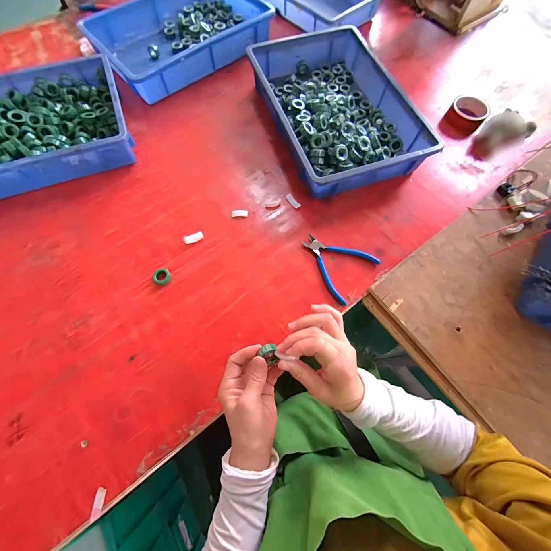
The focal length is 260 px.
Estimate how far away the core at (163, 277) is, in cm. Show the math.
Edge pixels: (152, 277), (171, 277)
True size parallel to the image plane ≈ 3.7 cm
Apparent size = 171 - 152 = 19 px
Depth = focal length × true size / apparent size = 260 × 3.7 / 19 = 50.6 cm
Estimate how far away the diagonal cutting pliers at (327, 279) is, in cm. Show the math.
Edge pixels: (308, 235), (346, 306)
True size parallel to the image plane ≈ 15.8 cm
Apparent size = √((346 - 308)² + (306 - 235)²) = 81 px
Depth = focal length × true size / apparent size = 260 × 15.8 / 81 = 50.7 cm
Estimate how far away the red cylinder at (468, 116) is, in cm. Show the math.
Edge pixels: (477, 97), (451, 136)
True size parallel to the image plane ≈ 11.6 cm
Apparent size = √((477 - 451)² + (136 - 97)²) = 47 px
Depth = focal length × true size / apparent size = 260 × 11.6 / 47 = 64.2 cm
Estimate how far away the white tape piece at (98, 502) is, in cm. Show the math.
Edge pixels: (102, 486), (93, 522)
True size parallel to the image plane ≈ 5.2 cm
Apparent size = √((102 - 93)² + (522 - 486)²) = 37 px
Depth = focal length × true size / apparent size = 260 × 5.2 / 37 = 36.5 cm
